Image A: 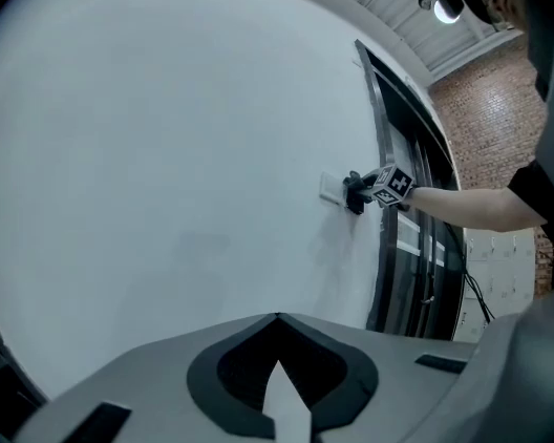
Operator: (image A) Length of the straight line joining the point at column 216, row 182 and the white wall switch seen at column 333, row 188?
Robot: 12.9 in.
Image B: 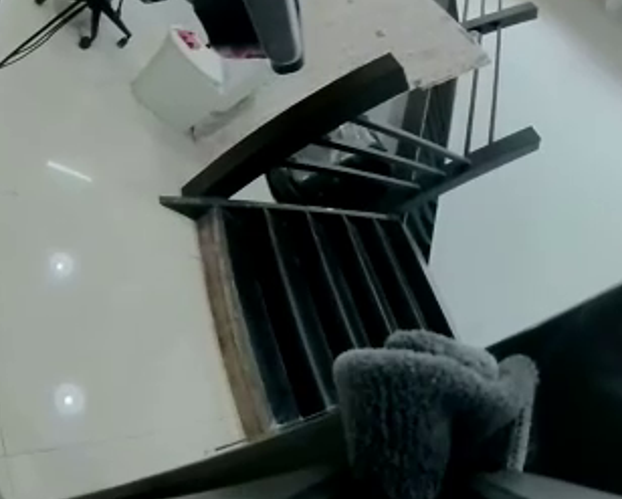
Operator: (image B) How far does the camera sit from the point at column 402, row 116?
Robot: 101.6 in.
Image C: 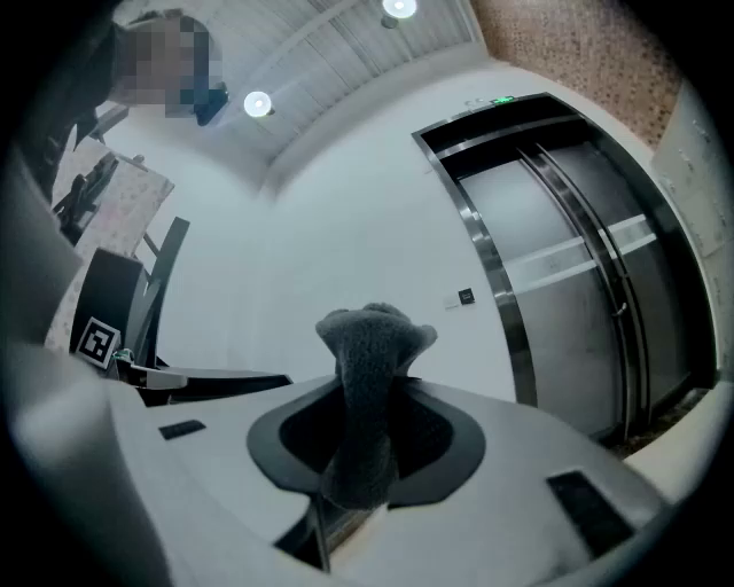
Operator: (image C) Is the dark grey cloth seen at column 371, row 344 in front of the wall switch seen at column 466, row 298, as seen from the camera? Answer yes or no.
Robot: Yes.
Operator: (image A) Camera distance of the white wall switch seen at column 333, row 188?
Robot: 18.1 in.
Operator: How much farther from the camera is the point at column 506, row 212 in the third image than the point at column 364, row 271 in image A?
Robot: 23.4 in.
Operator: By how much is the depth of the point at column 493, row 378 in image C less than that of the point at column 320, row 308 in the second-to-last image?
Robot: 35.6 in.
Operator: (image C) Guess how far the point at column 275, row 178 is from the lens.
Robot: 127.5 in.
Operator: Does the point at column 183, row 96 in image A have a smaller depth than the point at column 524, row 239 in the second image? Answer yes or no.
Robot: Yes.
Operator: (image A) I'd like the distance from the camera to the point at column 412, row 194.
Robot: 11.7 in.
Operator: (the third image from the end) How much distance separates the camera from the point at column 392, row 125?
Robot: 44.7 in.
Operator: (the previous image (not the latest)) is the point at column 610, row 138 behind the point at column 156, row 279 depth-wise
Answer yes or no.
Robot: Yes.
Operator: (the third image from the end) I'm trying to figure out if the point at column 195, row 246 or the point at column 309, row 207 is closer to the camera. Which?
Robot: The point at column 195, row 246.
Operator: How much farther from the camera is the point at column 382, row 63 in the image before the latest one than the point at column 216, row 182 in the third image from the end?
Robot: 37.2 in.
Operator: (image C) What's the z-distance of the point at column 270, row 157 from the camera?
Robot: 124.9 in.
